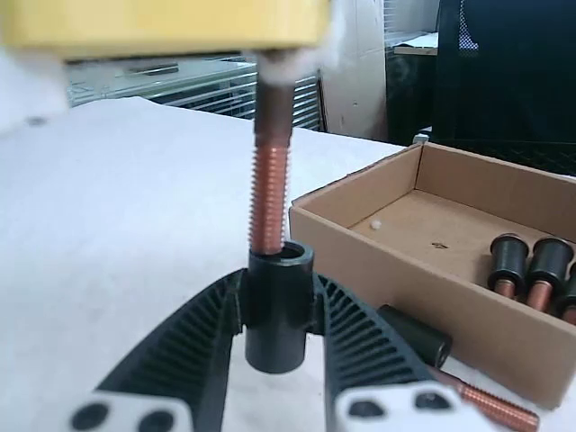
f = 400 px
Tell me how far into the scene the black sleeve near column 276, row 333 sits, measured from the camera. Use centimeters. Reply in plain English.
12.7 centimetres or so.
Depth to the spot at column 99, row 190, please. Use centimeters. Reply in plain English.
Roughly 40.7 centimetres.
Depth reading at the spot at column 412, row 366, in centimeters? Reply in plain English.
Looks like 8.9 centimetres.
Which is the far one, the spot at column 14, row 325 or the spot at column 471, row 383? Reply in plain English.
That would be the spot at column 14, row 325.
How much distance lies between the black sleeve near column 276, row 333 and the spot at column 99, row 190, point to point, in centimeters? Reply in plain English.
34.5 centimetres or so.
